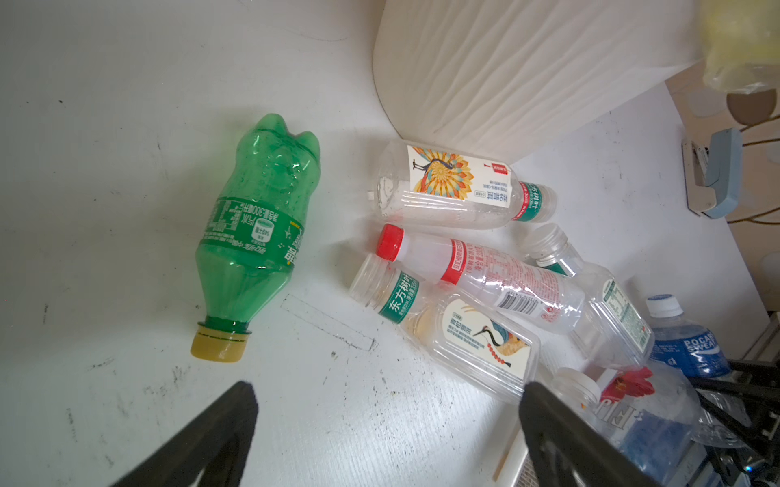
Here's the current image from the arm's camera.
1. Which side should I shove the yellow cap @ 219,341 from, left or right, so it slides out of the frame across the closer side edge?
right
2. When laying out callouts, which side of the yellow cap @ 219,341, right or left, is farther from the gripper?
left
